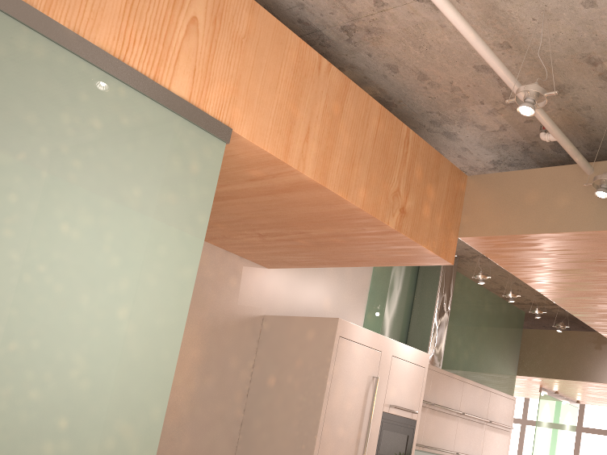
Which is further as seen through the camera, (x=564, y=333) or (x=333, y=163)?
(x=564, y=333)

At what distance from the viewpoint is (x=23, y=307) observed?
2293 mm

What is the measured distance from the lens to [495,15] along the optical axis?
3223 millimetres

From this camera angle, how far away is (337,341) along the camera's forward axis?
474cm

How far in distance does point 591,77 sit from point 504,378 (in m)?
5.19

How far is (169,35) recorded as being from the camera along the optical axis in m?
2.80

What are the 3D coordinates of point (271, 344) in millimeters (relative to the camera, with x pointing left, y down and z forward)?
(231, 838, 5090)

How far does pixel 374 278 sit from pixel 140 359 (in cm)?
383

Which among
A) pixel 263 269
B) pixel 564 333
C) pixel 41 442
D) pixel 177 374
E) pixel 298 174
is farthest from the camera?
pixel 564 333

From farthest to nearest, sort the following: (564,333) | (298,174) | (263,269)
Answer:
(564,333), (263,269), (298,174)

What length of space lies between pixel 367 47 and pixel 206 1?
1016 mm

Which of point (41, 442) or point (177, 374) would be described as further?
point (177, 374)

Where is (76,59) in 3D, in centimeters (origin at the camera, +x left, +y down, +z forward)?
(76, -55, 250)

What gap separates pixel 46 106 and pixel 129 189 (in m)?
0.39

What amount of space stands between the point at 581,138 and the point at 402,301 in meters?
2.80

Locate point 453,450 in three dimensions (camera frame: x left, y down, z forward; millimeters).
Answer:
(-1386, 2061, 6369)

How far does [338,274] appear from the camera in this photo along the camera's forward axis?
232 inches

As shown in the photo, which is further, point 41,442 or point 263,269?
point 263,269

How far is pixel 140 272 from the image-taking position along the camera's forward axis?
262 cm

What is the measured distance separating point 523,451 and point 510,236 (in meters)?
9.44

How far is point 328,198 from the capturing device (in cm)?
356

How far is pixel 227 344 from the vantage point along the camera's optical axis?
4967mm

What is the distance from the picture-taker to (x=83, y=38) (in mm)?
2519
